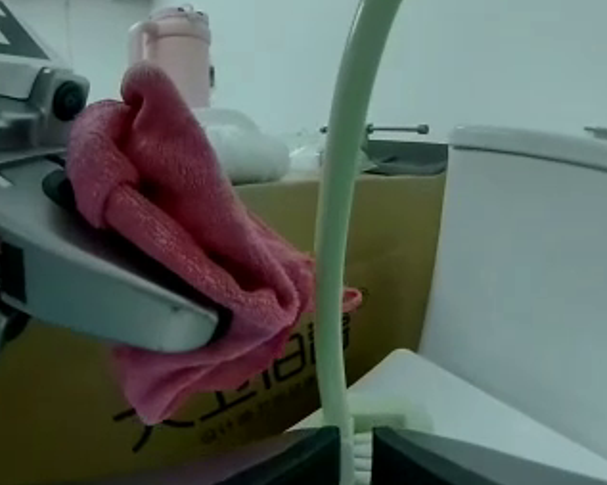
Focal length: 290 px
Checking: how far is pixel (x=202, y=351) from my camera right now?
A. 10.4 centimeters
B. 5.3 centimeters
A
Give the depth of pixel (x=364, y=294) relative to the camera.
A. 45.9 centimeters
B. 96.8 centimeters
A
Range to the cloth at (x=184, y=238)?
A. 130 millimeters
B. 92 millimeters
B
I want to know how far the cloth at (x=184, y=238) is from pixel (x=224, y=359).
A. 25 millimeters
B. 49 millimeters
B
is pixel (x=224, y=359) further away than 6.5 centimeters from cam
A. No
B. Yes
B
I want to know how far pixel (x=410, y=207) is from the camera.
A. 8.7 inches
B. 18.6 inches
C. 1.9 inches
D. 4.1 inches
B
